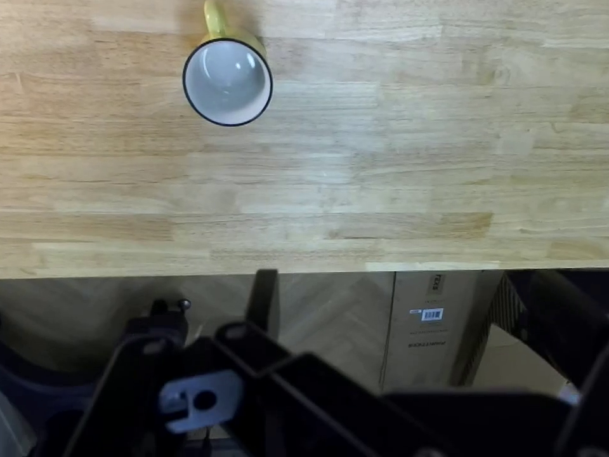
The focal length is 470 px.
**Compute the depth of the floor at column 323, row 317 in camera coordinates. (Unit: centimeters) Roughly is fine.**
179cm.

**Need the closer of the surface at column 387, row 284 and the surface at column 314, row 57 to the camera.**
The surface at column 314, row 57 is closer.

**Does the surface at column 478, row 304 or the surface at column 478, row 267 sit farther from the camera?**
It's the surface at column 478, row 304.

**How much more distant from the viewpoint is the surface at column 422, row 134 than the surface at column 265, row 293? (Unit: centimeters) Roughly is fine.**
Around 51cm, I think.

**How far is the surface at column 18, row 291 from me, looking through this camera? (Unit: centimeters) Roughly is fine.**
Somewhere near 159cm.

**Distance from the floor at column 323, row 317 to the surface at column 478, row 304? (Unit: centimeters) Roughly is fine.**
Just about 61cm.

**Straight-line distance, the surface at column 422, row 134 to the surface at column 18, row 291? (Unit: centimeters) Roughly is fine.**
Estimated: 150cm.

